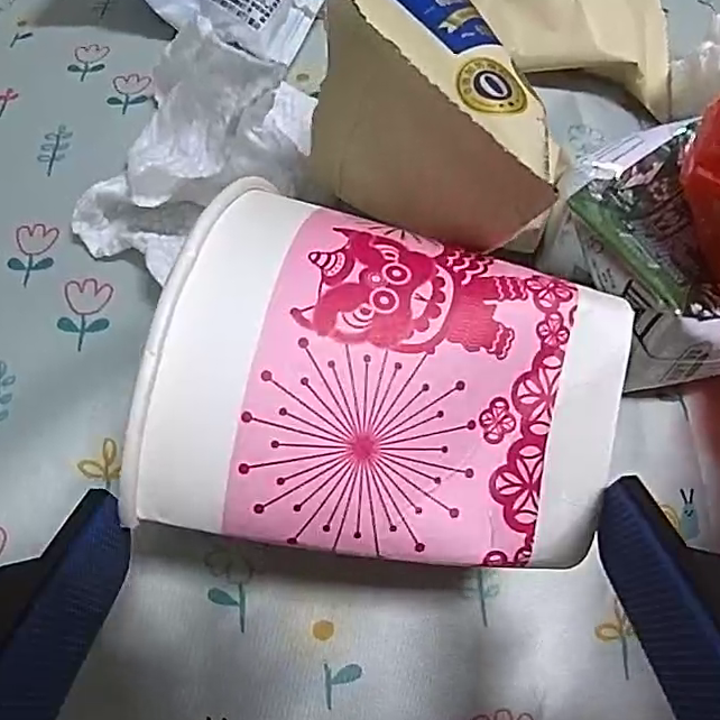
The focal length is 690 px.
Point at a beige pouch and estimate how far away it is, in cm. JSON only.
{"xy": [425, 127], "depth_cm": 13.3}
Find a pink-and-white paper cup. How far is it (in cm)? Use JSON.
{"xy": [344, 385], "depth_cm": 11.5}
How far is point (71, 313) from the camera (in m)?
0.188
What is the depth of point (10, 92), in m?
0.239
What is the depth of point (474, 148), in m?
0.127
